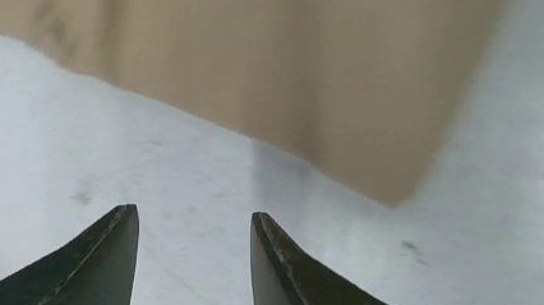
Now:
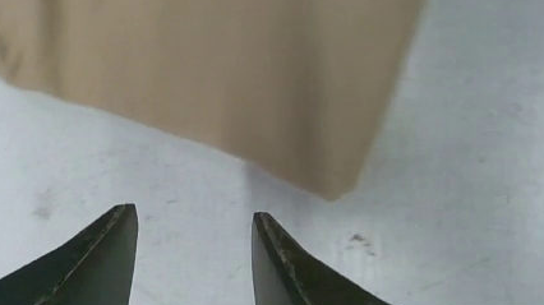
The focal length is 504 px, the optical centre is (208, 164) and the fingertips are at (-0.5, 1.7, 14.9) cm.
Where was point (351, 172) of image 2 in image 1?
[414, 181]
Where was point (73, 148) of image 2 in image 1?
[121, 136]
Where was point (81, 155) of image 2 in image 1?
[128, 142]
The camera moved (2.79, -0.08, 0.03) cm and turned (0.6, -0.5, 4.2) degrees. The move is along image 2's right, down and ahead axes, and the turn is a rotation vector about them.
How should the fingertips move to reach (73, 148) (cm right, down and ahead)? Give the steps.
Same point in image 1: (121, 136)
Lens distortion: small
Without the rotation = (121, 136) rotated by (-0.6, 0.5, -4.2) degrees = (124, 148)
Shift in x = 124 - 73 = 51 px
Pixels from centre = 124 - 208 = -84 px
Depth = (focal length · move right - pixels from centre · move ahead) / shift = (504 · 2.79 - (-84) · 0.03) / 51 = (1406.16 - (-2.52)) / 51 = 1408.68 / 51 = 27.6 cm
Right of the camera = (x - centre x) · depth / focal length = (73 - 208) · 27.6 / 504 = -7.4 cm
Down from the camera = (y - centre y) · depth / focal length = (148 - 164) · 27.6 / 504 = -0.9 cm
From the fingertips = (right, down, depth) - fingertips = (-7.4, -0.9, 27.6) - (-0.5, 1.7, 14.9) = (-6.9, -2.6, 12.7) cm
If I closed now, would that point be between the fingertips? no
